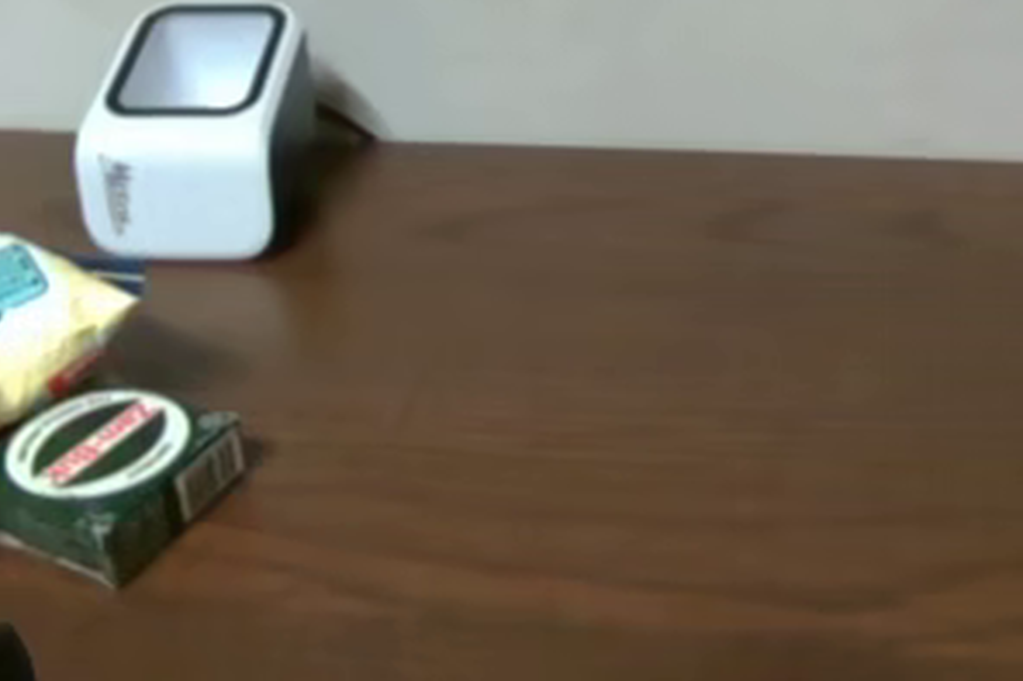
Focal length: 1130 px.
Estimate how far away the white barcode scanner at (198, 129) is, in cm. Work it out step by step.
True size ~ 10.3 cm
Opposite edges: (81, 129), (312, 129)
Size in pixels = 312 - 81 = 231 px
Depth = focal length * true size / size in pixels = 1130 * 10.3 / 231 = 50.4 cm
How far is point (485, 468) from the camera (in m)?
0.381
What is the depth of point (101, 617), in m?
0.328
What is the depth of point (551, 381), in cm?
42.5
